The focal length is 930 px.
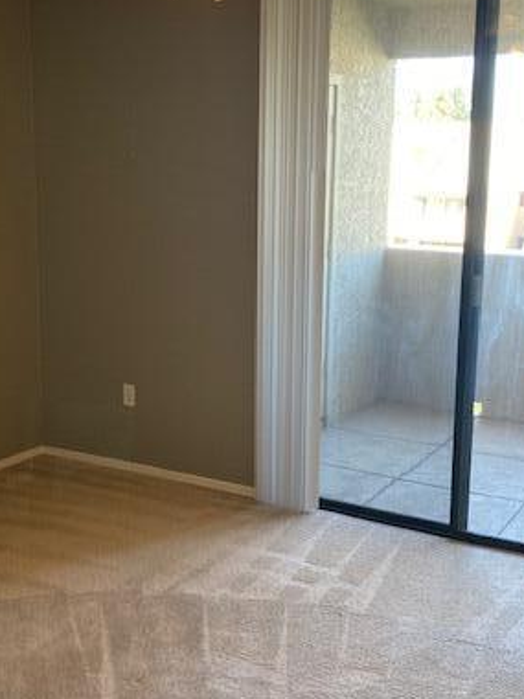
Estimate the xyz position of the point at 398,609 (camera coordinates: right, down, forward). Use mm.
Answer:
(481, 920, 3318)

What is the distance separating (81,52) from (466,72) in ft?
6.10

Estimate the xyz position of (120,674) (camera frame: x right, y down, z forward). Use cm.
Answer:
(-44, 100, 288)

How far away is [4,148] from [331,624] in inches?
108

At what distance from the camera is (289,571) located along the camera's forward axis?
359cm

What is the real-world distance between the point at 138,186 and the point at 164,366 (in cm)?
87

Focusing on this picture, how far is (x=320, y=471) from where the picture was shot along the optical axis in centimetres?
426

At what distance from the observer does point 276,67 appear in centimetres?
383

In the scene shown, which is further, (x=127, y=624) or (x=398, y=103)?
(x=398, y=103)

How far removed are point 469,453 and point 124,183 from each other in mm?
2025

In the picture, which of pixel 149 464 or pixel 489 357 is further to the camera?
pixel 149 464

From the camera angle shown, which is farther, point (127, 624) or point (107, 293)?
point (107, 293)

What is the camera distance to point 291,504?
4.19 m

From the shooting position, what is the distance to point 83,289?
4647mm

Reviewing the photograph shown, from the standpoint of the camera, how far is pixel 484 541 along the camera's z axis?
390cm

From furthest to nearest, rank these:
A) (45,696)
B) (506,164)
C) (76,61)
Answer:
1. (76,61)
2. (506,164)
3. (45,696)

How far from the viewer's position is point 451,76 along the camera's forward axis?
12.1 feet

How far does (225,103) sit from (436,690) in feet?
8.34

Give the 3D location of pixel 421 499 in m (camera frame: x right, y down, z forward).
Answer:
(0.70, 0.65, 4.09)

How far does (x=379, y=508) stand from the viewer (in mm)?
4142

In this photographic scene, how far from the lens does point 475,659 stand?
3.01 meters

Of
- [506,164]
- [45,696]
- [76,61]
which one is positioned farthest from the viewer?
[76,61]

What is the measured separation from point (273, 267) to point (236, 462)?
967mm
